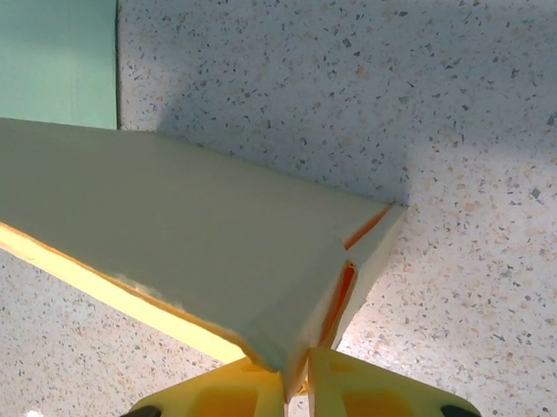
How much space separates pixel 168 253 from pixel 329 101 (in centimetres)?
13.4

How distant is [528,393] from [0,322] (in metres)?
0.37

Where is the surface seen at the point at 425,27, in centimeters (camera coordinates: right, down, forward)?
(6.7, -8.3, 17.6)

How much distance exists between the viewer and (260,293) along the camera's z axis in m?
0.08

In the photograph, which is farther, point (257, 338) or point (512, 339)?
point (512, 339)

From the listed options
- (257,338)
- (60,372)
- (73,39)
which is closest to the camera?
(257,338)

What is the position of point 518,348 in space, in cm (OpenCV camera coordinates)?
(11.1, 6.5, 17.0)

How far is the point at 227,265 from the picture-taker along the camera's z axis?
3.53 inches

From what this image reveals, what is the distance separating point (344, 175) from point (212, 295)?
0.13m

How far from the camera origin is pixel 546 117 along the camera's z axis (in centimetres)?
16.0

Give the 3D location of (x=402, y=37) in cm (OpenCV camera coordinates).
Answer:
(5.8, -8.0, 18.0)

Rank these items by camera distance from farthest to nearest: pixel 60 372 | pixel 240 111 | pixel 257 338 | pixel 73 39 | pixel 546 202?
pixel 60 372, pixel 73 39, pixel 240 111, pixel 546 202, pixel 257 338

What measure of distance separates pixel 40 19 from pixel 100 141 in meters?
0.16

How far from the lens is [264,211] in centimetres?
13.0

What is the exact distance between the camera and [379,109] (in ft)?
0.61

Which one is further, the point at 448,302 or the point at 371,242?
the point at 448,302

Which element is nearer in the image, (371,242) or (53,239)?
(53,239)

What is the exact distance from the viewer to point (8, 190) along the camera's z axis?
10.6 cm

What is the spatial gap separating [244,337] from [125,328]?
0.730 ft

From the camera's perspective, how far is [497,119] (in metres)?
0.17

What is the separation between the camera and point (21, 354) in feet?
1.01

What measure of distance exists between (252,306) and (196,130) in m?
0.17

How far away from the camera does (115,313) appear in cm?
26.3
